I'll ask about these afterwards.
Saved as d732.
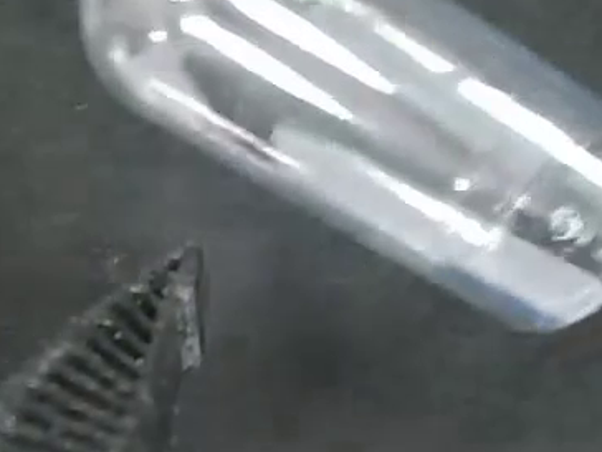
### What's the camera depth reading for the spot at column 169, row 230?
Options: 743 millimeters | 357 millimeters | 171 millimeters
171 millimeters

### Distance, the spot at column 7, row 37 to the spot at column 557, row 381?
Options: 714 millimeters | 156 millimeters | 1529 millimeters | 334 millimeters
156 millimeters

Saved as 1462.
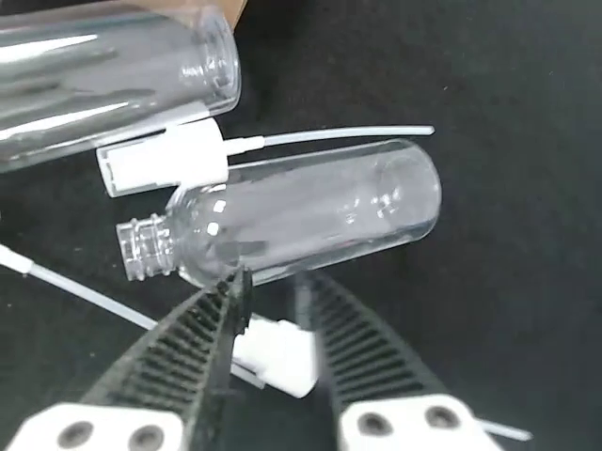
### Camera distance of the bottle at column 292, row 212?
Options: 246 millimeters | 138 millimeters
138 millimeters

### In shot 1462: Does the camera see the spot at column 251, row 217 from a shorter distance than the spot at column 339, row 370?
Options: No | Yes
No

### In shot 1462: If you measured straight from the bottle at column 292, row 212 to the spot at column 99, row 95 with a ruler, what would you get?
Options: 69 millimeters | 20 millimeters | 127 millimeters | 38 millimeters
69 millimeters

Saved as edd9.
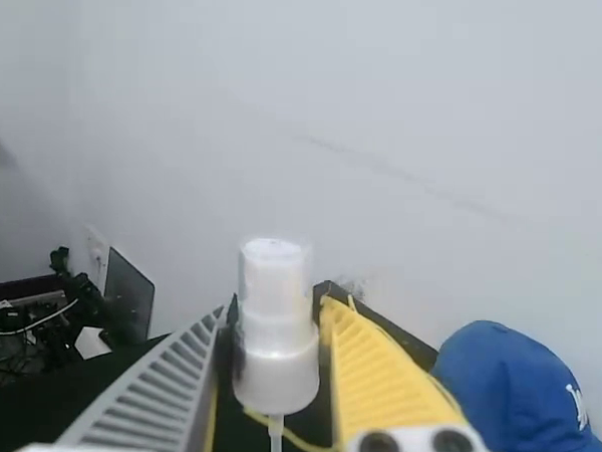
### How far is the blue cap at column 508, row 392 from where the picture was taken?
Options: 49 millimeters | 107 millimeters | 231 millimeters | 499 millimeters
499 millimeters

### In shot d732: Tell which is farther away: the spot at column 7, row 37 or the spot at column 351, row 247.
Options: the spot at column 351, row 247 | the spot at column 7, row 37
the spot at column 351, row 247

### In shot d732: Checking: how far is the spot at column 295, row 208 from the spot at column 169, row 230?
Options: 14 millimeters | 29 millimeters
29 millimeters

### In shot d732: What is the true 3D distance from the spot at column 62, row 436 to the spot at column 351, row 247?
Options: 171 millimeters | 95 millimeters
95 millimeters

